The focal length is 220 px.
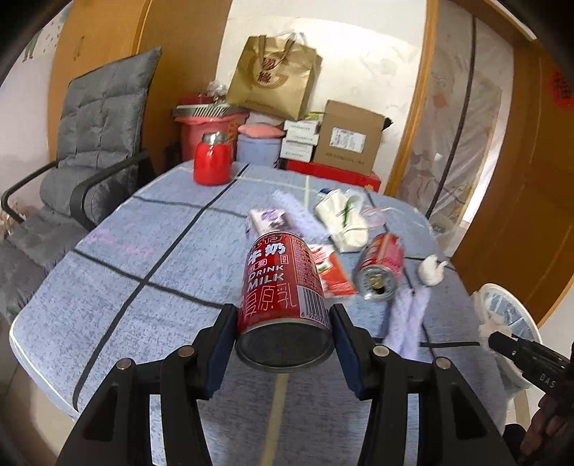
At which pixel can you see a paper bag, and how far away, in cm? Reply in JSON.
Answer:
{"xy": [276, 79], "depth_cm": 60.0}

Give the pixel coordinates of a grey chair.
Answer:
[92,154]

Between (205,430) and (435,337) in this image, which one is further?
(435,337)

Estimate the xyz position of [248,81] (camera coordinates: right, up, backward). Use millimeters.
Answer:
(-130, 617, -622)

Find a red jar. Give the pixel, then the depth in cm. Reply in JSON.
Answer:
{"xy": [211, 161], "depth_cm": 38.5}

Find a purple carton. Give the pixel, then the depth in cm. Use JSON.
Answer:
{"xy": [267, 218], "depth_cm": 26.6}

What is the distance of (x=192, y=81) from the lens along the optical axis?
2.181 ft

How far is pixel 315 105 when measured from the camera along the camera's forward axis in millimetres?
834

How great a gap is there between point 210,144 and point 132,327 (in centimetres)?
35.1

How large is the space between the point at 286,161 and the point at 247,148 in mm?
166

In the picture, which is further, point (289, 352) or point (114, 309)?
point (114, 309)

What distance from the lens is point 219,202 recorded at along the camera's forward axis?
0.352 m

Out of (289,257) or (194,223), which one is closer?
(289,257)

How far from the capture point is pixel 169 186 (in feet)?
1.239

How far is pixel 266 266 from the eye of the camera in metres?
0.120

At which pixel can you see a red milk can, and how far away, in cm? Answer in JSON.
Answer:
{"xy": [281, 286], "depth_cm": 10.5}

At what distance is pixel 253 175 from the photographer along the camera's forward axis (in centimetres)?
47.6

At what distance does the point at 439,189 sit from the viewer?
3.742 feet

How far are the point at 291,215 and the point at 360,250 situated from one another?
105 mm

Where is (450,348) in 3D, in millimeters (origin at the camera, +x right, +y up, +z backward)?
(188, -111, -179)

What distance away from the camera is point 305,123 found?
724 mm

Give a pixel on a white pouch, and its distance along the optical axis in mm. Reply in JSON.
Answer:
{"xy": [345, 218], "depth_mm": 295}

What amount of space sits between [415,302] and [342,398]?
119mm
